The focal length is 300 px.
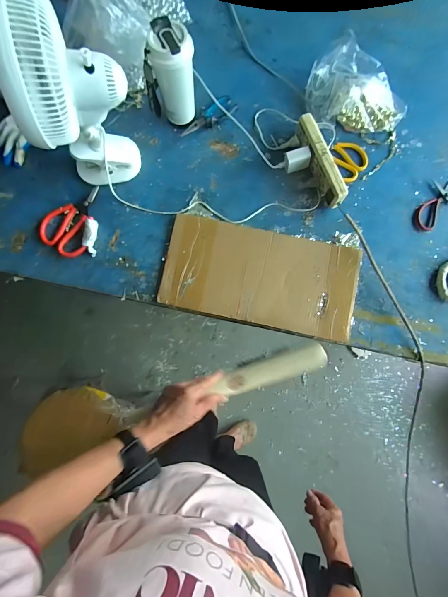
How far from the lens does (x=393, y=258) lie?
664 millimetres

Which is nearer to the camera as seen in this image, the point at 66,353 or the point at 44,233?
the point at 44,233

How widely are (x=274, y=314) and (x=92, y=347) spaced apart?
1.00m

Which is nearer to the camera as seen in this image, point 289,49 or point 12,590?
point 12,590

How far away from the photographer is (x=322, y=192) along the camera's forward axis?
0.69 metres

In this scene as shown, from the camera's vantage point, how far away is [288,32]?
0.78 m

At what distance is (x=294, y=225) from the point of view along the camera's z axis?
2.248 feet

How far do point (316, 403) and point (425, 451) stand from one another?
48.6 cm

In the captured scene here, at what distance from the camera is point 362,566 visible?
1.16 meters

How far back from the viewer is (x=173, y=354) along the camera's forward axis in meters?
1.33

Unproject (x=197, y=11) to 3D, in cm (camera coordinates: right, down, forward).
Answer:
(-6.9, -75.8, 78.4)

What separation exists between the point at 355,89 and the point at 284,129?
0.17 m

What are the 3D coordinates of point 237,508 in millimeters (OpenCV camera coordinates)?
(18, 277, 392)

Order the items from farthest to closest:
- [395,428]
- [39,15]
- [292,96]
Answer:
[395,428]
[292,96]
[39,15]

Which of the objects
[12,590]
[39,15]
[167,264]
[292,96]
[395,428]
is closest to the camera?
[12,590]

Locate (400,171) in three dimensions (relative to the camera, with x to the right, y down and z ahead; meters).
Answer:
(0.421, -0.304, 0.707)

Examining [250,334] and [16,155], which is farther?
[250,334]

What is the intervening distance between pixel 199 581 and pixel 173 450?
2.041 ft

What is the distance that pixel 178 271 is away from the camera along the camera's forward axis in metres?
0.66

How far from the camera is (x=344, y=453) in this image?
1.26 m

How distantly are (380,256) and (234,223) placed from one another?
335 mm

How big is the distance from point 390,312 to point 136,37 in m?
0.82

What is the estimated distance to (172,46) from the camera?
0.55 meters
